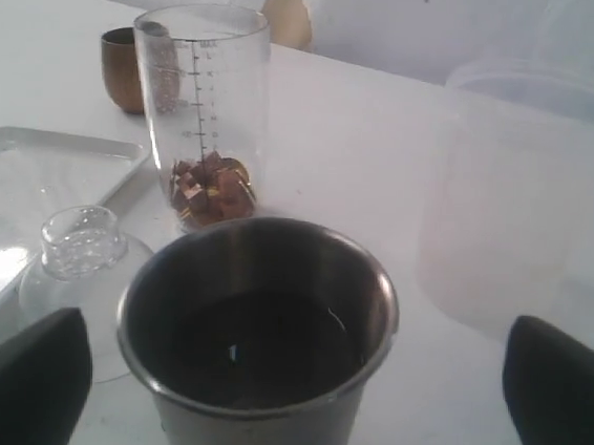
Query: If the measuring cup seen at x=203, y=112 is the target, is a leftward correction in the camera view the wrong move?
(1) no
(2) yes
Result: 1
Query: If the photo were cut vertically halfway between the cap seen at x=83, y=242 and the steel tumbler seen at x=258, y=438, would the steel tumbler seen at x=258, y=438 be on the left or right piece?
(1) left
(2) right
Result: 2
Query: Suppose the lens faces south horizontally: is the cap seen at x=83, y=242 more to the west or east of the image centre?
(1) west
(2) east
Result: 2
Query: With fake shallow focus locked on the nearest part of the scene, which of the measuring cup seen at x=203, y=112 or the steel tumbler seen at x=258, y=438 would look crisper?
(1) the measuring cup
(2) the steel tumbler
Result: 2
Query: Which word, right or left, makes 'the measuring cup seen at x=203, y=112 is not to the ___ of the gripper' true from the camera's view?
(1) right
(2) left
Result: 1
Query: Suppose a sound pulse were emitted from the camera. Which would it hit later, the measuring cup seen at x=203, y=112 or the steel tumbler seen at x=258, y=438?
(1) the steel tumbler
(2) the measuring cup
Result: 2
